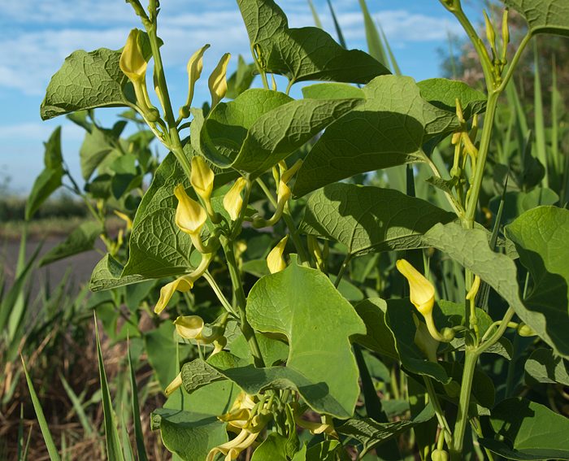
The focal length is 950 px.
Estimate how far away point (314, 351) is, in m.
0.30
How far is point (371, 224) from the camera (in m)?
0.35
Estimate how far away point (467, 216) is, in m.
0.33
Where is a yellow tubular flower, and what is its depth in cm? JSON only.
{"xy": [193, 76], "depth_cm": 34.8}
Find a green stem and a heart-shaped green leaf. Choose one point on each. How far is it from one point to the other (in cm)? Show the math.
Green stem: pixel (166, 99), depth ≈ 33.0 cm
Heart-shaped green leaf: pixel (375, 134), depth ≈ 32.5 cm
Gap in the image plane ≈ 7.3 cm
Depth gap = 33.0 - 32.5 = 0.5 cm
Total distance = √(gap in the image plane² + depth gap²) = √(7.3² + 0.5²) = 7.3 cm
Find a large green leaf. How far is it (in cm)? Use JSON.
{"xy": [260, 380], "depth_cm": 28.7}
